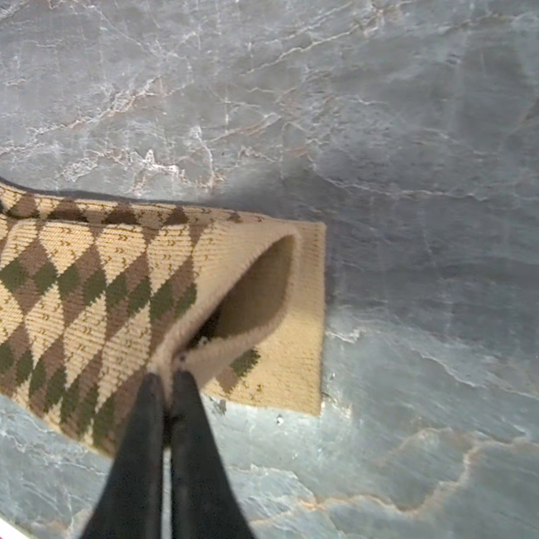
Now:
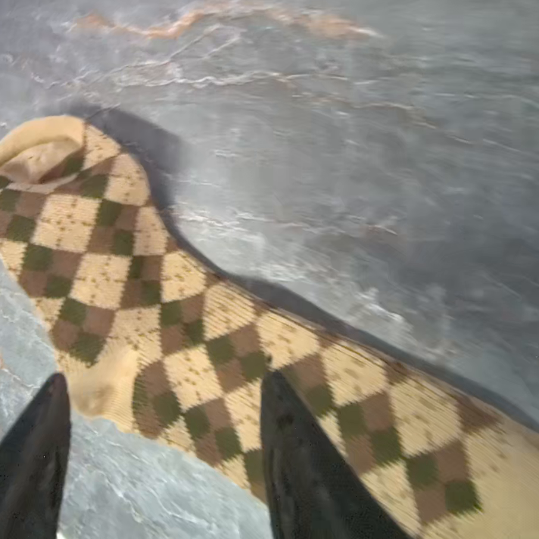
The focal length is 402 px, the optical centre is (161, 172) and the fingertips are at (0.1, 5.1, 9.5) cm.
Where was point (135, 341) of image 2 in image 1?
out of view
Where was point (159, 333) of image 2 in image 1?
out of view
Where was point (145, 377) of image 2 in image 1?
out of view
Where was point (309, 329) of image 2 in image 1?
[82, 225]
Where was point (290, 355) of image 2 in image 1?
[72, 256]
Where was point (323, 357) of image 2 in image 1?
[97, 246]
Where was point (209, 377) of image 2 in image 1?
[11, 305]
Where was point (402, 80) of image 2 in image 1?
out of view
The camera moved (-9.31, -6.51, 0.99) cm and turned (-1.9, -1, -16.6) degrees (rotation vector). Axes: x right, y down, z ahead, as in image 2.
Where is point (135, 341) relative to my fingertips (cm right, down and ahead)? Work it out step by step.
Match in image 1: out of view, so can't triangulate
Depth by eye ≈ 19.8 cm
Right of the camera ≈ -1.3 cm
Down from the camera ≈ 7.8 cm
Offset = (right, down, depth) − fingertips = (-1.3, 7.8, 19.8) − (0.1, 5.1, 9.5) = (-1.4, 2.7, 10.3) cm
Is that point where the fingertips would close? no
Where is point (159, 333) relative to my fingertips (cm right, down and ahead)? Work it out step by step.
Match in image 1: out of view, so can't triangulate
Depth by eye ≈ 19.9 cm
Right of the camera ≈ -0.1 cm
Down from the camera ≈ 7.4 cm
Offset = (right, down, depth) − fingertips = (-0.1, 7.4, 19.9) − (0.1, 5.1, 9.5) = (-0.2, 2.3, 10.4) cm
Is that point where the fingertips would close? no
